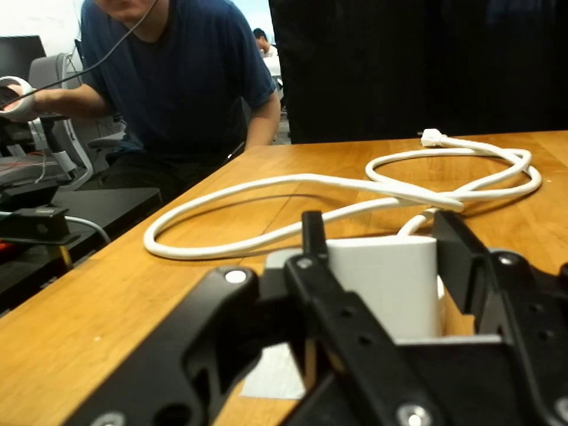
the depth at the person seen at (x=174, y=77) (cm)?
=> Depth: 97.4 cm.
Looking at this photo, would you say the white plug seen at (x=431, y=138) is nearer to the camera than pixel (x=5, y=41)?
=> yes
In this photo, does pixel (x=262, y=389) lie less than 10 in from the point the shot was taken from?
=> yes
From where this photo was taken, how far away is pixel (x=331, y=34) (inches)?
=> Its depth is about 32.6 in.
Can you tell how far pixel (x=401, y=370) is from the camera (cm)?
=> The depth is 7.3 cm.
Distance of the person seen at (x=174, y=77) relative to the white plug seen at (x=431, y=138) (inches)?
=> The distance is about 23.5 in.
